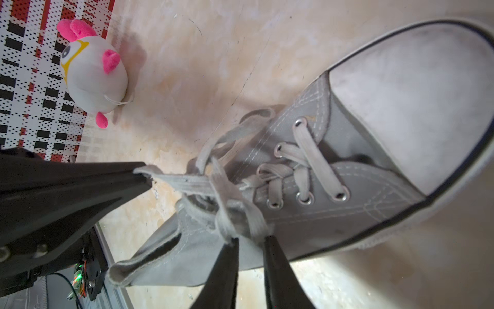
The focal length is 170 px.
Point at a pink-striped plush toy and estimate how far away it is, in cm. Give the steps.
Pixel: (93, 70)
Opposite edges: (64, 81), (120, 59)
Apparent size = √((120 − 64)² + (81 − 59)²) = 60 px
Actual size ≈ 9.3 cm
Distance from the camera = focal length × actual size ÷ apparent size = 170 × 9.3 ÷ 60 = 26.4 cm
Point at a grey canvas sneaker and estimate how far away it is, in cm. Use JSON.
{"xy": [349, 168], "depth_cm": 8.4}
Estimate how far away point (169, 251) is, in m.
0.125
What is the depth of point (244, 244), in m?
0.091
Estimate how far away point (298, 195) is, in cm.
9.3
